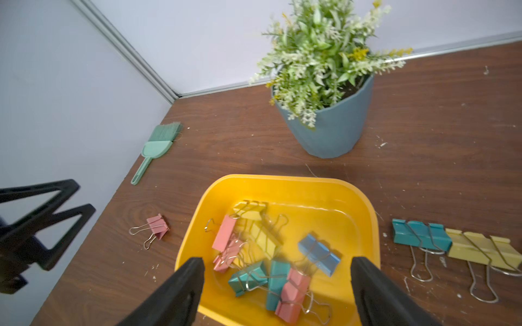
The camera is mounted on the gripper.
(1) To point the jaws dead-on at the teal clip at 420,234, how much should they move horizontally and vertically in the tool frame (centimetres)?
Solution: right by 17.3 and down by 7.4
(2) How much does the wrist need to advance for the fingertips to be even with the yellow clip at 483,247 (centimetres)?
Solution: 7.1
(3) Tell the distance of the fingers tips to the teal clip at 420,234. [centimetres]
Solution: 21.1
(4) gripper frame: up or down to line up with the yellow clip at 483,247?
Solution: down
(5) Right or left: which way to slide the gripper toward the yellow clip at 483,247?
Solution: right
